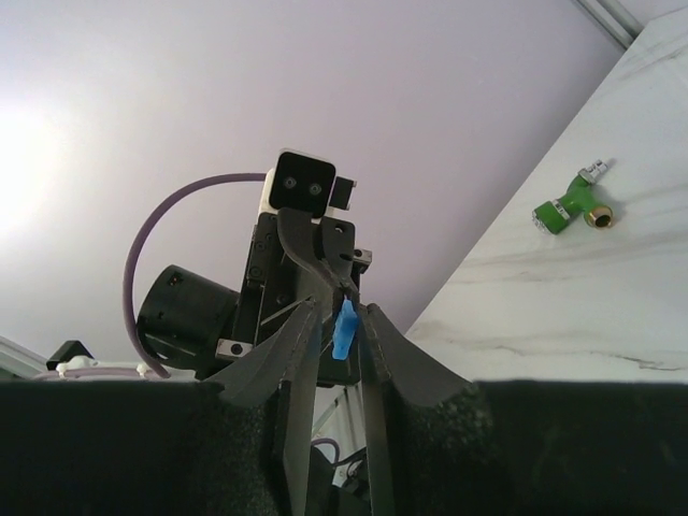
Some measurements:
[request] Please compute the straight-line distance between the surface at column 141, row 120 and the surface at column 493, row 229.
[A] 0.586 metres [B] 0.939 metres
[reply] [A]
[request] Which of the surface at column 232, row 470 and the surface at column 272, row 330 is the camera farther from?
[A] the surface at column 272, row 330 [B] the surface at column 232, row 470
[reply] [A]
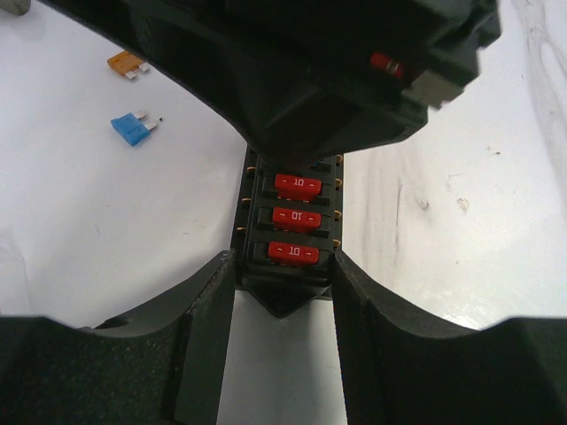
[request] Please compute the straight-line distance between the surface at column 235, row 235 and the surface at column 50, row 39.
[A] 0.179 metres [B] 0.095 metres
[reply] [A]
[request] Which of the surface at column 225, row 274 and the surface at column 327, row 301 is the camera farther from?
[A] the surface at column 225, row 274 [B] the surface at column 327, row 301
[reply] [B]
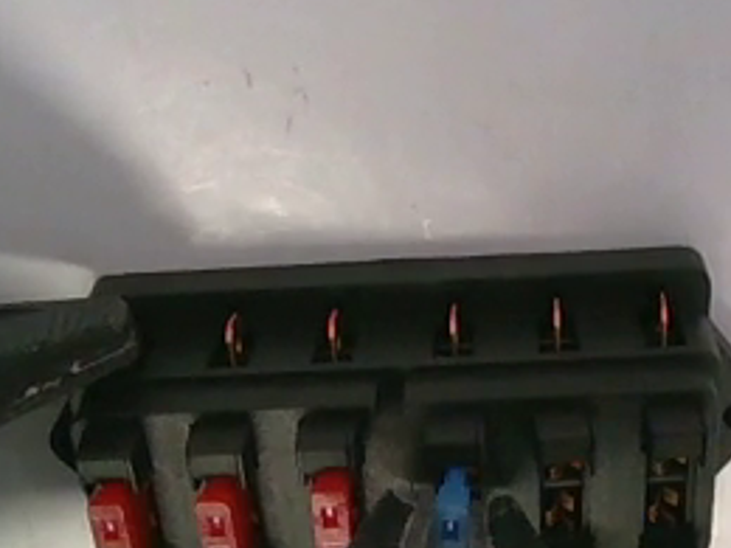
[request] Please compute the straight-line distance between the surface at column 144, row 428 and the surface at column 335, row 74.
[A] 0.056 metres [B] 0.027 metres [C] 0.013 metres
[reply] [A]
